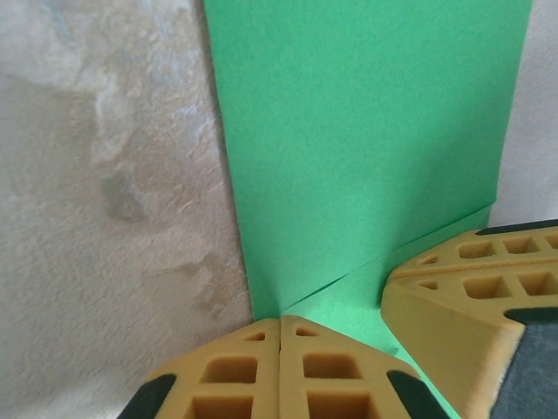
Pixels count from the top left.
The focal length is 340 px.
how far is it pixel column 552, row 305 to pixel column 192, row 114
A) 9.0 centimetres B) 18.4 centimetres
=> A)
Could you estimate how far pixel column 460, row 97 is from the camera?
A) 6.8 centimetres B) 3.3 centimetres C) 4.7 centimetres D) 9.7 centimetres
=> D)
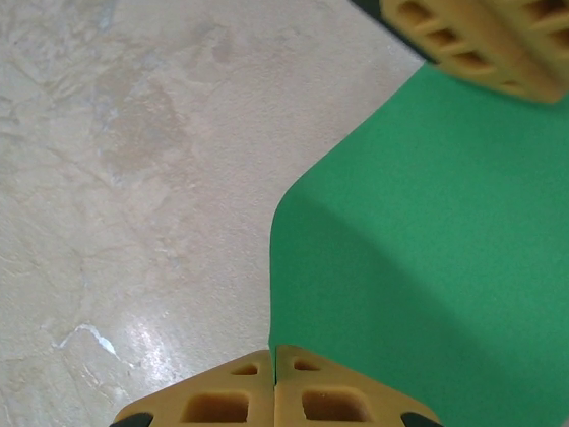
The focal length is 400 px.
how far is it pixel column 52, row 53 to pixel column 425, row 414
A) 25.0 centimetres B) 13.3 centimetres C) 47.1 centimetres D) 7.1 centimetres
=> A)
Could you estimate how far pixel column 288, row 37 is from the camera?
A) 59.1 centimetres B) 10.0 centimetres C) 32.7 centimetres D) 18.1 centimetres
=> D)
